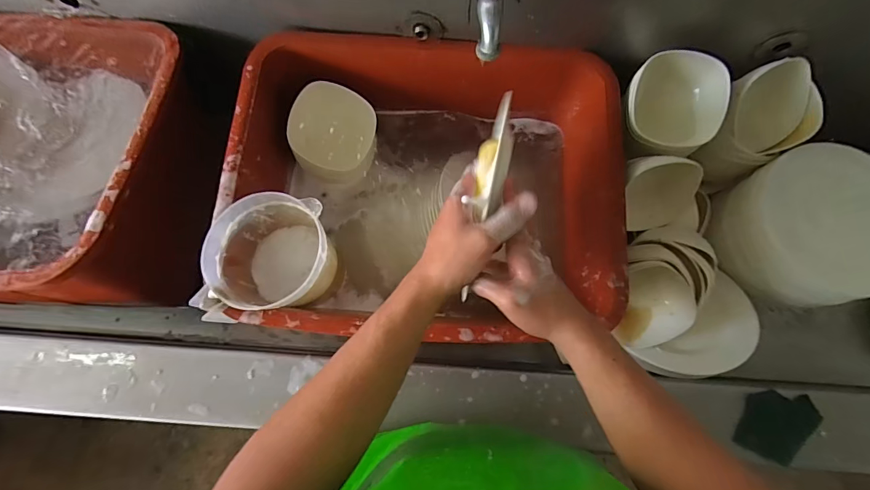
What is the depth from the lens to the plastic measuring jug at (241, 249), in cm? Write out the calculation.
Edge pixels: (199, 258), (337, 258)
Physical size parallel to the image plane ≈ 19.2 cm
Size in the image = 337 - 199 = 138 px
Focal length ≈ 410 px
Distance from the camera = focal length × physical size / size in the image = 410 × 19.2 / 138 = 57.0 cm
